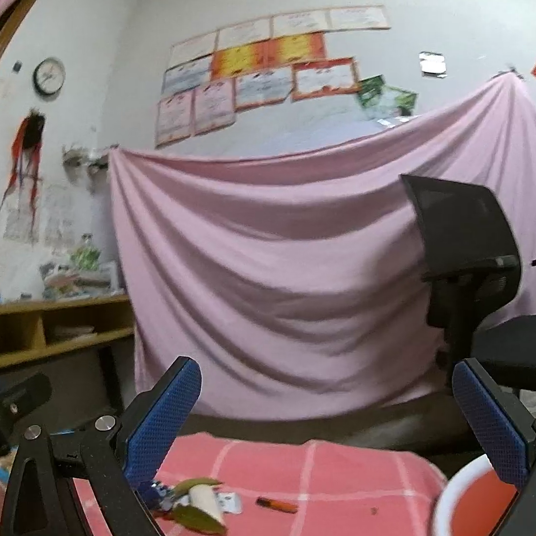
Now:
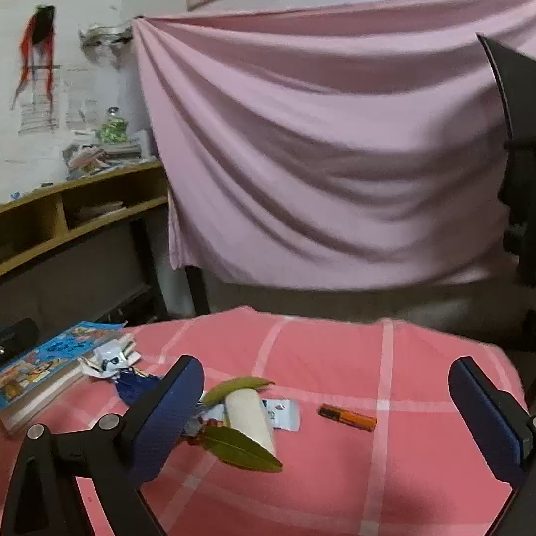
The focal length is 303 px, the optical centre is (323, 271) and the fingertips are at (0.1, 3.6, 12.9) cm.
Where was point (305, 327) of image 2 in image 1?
[249, 447]
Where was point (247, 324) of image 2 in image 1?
[205, 444]
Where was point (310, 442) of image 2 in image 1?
[249, 520]
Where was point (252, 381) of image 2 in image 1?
[209, 480]
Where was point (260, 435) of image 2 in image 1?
[214, 512]
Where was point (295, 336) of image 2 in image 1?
[241, 453]
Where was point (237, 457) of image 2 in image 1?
[199, 525]
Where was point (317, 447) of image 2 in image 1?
[254, 523]
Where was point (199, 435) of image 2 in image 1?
[171, 511]
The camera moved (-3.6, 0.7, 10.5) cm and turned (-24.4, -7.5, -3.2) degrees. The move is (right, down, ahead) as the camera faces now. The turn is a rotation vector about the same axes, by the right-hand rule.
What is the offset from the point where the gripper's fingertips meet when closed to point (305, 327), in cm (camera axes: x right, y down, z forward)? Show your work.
Same point in image 1: (249, 447)
Lens distortion: too large to triangulate
Estimated depth ~ 28.9 cm
Right of the camera = (x - centre x) * depth / focal length = (305 - 323) * 28.9 / 303 = -1.7 cm
Down from the camera = (y - centre y) * depth / focal length = (327 - 271) * 28.9 / 303 = 5.3 cm
From the fingertips = (right, down, depth) - fingertips = (-1.7, 5.3, 28.9) - (0.1, 3.6, 12.9) = (-1.8, 1.7, 16.0) cm
If I closed now, would that point be between the fingertips? no
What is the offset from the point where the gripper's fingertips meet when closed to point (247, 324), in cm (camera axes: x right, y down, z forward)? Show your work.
Same point in image 1: (205, 444)
Lens distortion: too large to triangulate
Estimated depth ~ 29.5 cm
Right of the camera ~ -7.6 cm
Down from the camera ~ 5.3 cm
From the fingertips = (right, down, depth) - fingertips = (-7.6, 5.3, 29.5) - (0.1, 3.6, 12.9) = (-7.7, 1.7, 16.6) cm
If I closed now, would that point be between the fingertips? no
